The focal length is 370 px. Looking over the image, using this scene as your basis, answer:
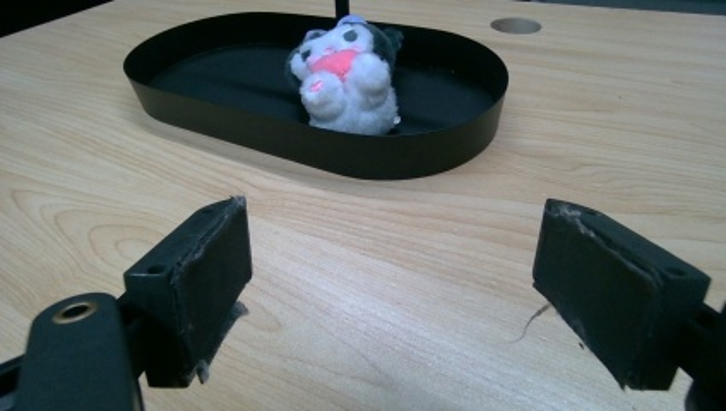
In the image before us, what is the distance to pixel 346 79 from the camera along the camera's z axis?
0.200m

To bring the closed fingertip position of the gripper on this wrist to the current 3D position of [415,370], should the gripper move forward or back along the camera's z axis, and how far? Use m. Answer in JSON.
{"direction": "forward", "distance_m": 0.022}

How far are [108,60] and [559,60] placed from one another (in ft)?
1.392

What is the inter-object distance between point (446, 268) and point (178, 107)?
204mm

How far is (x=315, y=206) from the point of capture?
0.655 feet

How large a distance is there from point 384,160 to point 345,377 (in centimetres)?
11.2

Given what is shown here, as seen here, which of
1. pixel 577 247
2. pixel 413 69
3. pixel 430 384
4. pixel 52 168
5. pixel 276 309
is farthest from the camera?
pixel 413 69

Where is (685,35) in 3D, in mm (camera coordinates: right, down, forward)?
(298, -157, 342)

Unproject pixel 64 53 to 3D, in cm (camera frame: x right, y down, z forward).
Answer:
(-31.5, -16.0, 39.0)

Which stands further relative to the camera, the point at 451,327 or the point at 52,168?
the point at 52,168

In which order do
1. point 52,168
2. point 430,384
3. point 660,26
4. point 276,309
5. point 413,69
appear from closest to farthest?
point 430,384 → point 276,309 → point 52,168 → point 413,69 → point 660,26

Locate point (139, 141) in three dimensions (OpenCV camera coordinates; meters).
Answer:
(-0.154, -0.044, 0.257)

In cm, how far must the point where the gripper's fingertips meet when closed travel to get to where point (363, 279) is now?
5.8

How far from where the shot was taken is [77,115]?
28.9 centimetres

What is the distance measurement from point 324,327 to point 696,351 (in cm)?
11.5

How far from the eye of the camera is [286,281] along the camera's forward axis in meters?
0.165

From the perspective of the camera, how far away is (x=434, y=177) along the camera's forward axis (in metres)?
0.212

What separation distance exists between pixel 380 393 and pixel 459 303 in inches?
1.90

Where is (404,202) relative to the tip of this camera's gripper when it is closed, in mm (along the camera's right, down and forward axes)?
(14, -8, 85)

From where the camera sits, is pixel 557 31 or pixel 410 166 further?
pixel 557 31

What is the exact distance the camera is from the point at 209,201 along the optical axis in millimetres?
207

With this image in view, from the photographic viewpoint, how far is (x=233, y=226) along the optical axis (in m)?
0.087

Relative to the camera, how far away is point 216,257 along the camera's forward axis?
78 millimetres

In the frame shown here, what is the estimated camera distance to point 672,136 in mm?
230

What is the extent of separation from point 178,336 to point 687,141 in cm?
28.8

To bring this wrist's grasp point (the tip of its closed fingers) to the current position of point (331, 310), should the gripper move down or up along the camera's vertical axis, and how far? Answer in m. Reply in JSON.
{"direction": "down", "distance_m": 0.037}

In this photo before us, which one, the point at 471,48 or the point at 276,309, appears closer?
the point at 276,309
